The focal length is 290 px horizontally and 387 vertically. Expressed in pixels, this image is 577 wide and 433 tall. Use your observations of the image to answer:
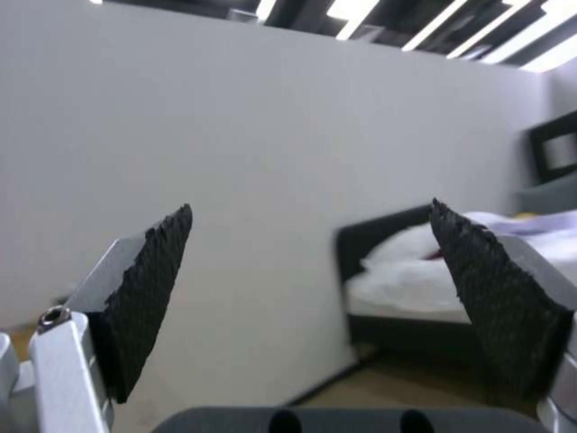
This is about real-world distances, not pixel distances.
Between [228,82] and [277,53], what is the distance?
0.45 meters

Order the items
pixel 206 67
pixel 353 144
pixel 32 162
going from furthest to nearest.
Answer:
pixel 353 144, pixel 206 67, pixel 32 162

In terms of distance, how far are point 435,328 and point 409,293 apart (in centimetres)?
19.3

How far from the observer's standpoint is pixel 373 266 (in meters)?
2.07

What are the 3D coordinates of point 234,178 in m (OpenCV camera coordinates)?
(-0.349, -0.187, 1.893)

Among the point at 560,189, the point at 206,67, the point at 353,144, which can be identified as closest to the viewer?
the point at 206,67

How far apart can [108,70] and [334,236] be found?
1.63 meters

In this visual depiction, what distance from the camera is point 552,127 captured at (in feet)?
11.42

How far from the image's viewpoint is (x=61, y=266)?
1413 mm

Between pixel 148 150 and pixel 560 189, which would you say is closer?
pixel 148 150

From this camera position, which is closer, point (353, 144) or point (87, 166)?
point (87, 166)

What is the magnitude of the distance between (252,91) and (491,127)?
3.05 metres

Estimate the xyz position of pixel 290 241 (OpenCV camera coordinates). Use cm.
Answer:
(1.1, 12.2, 202.9)

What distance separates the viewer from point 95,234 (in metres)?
1.50

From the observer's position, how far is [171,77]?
1.77 m

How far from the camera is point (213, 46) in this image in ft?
6.33

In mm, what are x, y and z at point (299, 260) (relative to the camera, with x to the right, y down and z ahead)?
(69, 220, 2043)

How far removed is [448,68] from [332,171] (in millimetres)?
1946

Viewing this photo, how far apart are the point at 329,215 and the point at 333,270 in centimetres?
30.7

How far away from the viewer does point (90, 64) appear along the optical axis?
5.149ft

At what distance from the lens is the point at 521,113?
3.92m

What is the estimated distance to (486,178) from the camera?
3305 millimetres

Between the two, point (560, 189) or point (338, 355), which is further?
point (560, 189)
